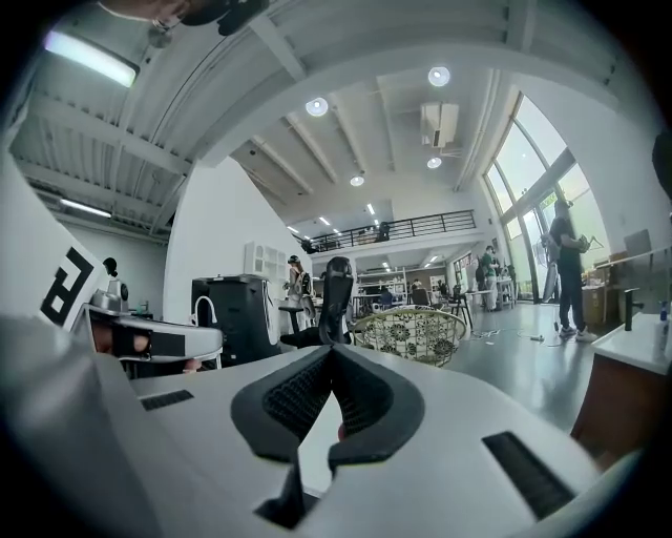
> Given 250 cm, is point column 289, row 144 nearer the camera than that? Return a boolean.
False
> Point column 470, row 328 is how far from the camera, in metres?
2.250
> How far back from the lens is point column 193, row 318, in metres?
0.981
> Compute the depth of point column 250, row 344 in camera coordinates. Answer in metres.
1.327
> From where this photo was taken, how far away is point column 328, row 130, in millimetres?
4156
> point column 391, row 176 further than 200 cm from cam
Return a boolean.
True
